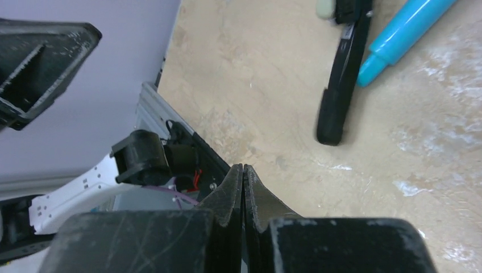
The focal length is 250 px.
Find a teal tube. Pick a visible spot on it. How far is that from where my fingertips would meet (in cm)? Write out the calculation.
Where the fingertips would meet: at (242, 183), depth ≈ 14.8 cm
Teal tube: at (420, 12), depth ≈ 22.0 cm
Ahead = object depth - fingertip depth = 22.0 - 14.8 = 7.2 cm
Right of the fingertips ≈ 16.0 cm
Down from the fingertips ≈ -14.1 cm
Total distance = sqrt(ahead^2 + right^2 + down^2) = sqrt(7.2^2 + 16.0^2 + (-14.1)^2) = 22.5 cm
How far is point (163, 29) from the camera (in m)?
0.606
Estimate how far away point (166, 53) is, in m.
0.635
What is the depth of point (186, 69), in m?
0.531
